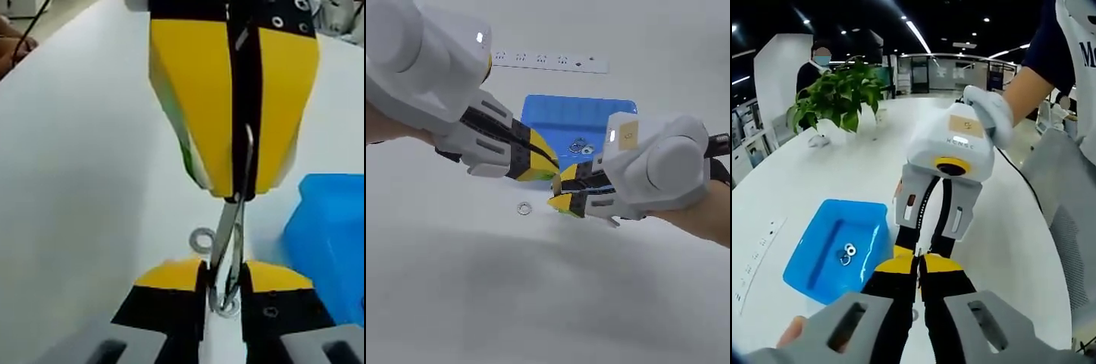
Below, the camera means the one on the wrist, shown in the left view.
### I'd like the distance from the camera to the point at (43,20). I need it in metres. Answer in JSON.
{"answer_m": 2.383}

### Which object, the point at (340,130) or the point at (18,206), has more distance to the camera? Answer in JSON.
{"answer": "point at (340,130)"}

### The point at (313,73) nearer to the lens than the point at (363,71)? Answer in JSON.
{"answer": true}

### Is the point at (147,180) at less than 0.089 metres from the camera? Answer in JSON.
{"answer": false}

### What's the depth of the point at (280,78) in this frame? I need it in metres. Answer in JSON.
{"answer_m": 0.067}

